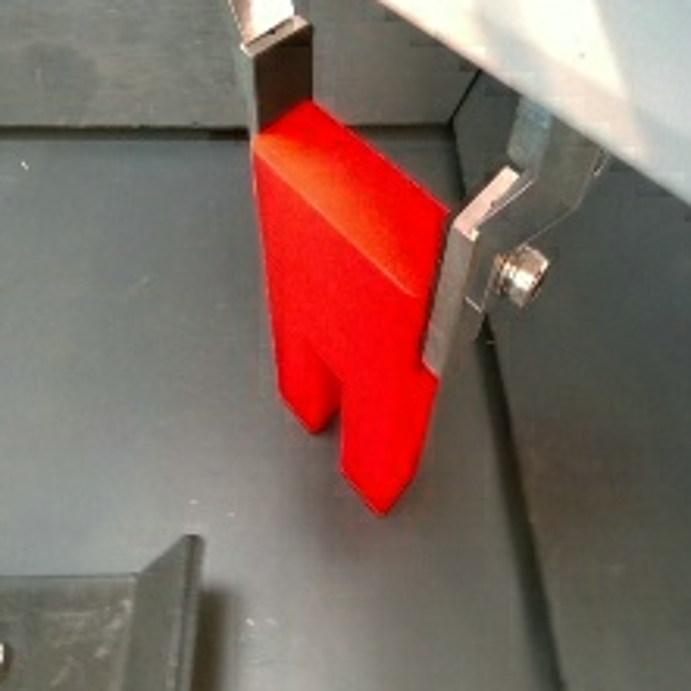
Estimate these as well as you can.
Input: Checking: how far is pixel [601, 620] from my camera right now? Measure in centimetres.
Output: 16.1 centimetres
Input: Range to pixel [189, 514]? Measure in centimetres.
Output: 19.7 centimetres
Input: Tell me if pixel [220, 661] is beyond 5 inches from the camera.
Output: yes
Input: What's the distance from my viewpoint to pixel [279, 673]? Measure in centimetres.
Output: 17.2 centimetres
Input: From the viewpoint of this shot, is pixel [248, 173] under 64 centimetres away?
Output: yes
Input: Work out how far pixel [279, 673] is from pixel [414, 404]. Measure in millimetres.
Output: 87 millimetres
